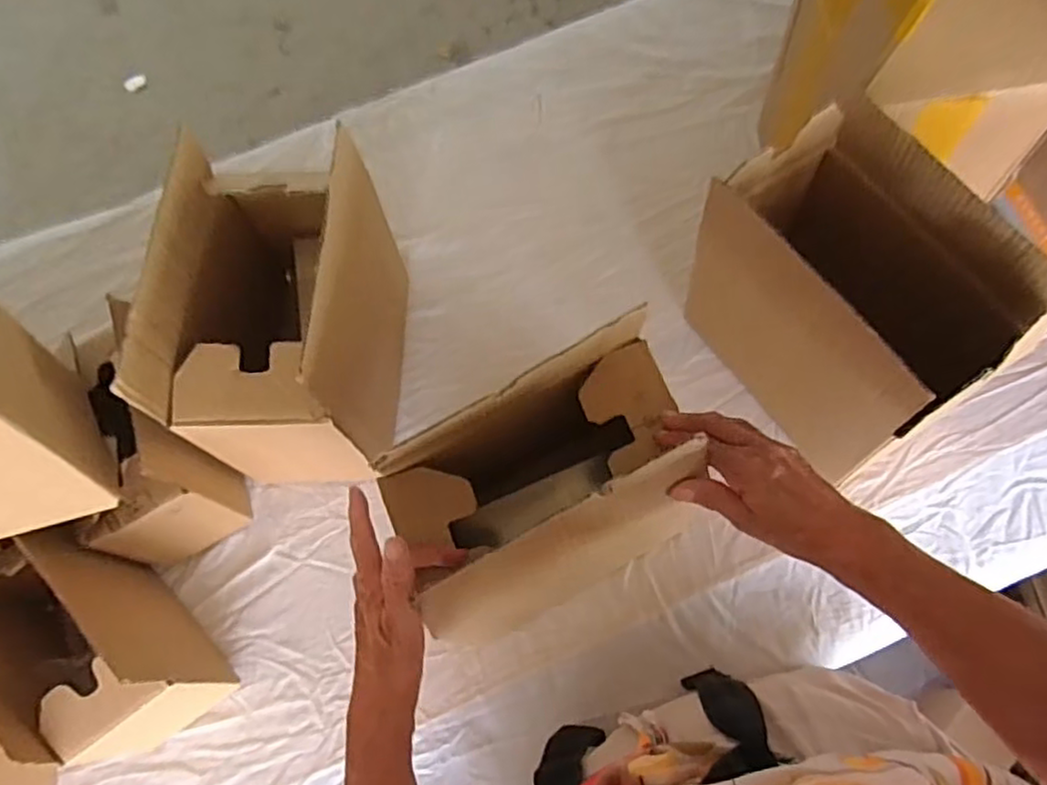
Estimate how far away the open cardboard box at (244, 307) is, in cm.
60.7
